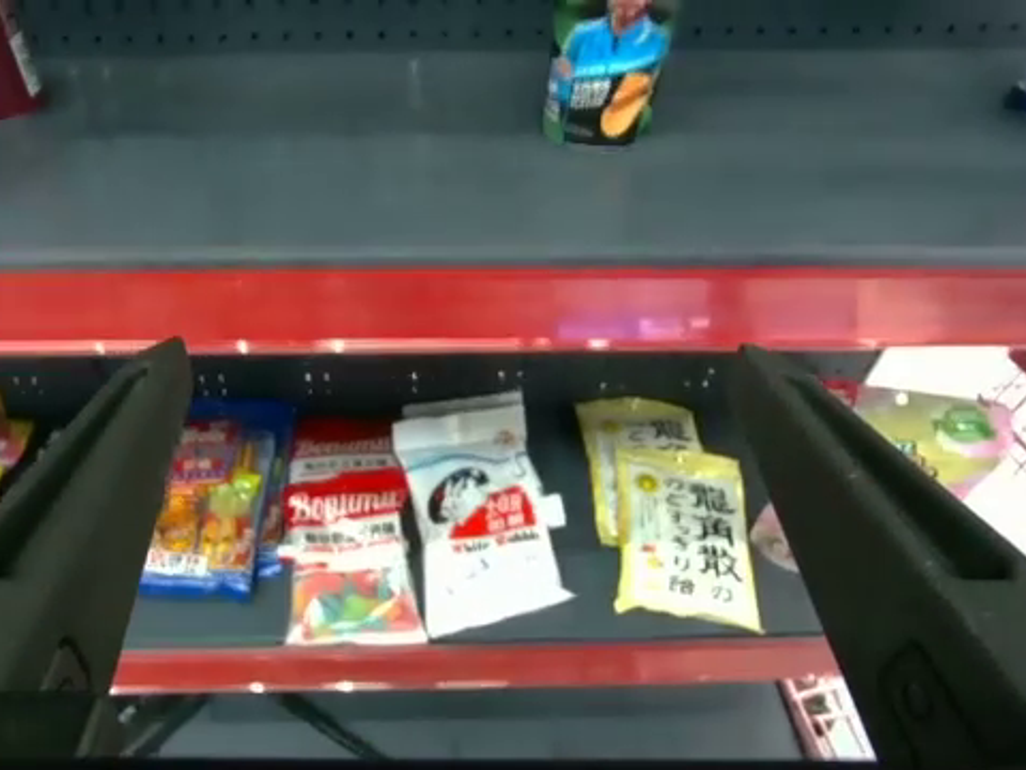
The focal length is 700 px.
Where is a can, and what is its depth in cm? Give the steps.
Pixel: (610, 50)
Endpoints: (552, 65), (659, 75)
Apparent span = sqrt((659 - 552)^2 + (75 - 65)^2) = 107 px
True span ≈ 6.0 cm
Depth = focal length * true span / apparent span = 700 * 6.0 / 107 = 39.3 cm
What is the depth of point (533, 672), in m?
0.655
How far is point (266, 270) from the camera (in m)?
0.340
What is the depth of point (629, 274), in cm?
34.0
